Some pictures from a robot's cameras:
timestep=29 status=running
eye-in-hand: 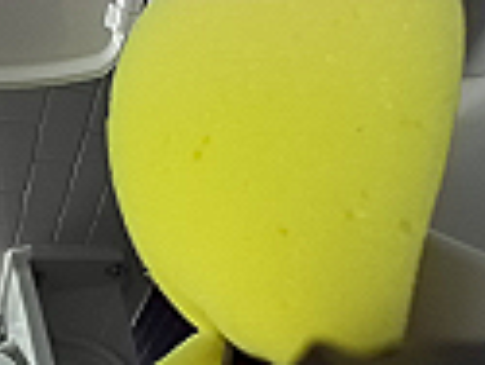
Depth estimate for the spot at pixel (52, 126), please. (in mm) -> 598 millimeters
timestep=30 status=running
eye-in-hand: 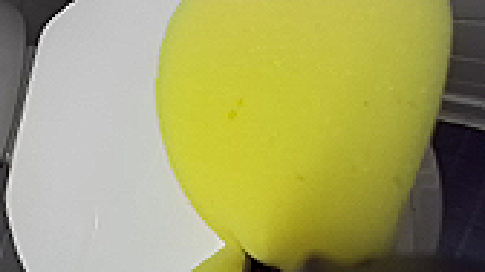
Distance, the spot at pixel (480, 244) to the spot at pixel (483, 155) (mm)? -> 154 millimeters
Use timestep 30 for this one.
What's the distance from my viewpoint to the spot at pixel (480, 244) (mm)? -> 430 millimeters
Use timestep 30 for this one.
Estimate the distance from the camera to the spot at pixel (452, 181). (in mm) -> 459 millimeters
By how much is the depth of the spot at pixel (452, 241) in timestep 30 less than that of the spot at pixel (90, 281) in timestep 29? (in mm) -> 414 millimeters
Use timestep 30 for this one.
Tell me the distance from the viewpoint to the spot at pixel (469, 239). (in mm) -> 438 millimeters
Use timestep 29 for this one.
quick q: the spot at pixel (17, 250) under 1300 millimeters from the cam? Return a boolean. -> true
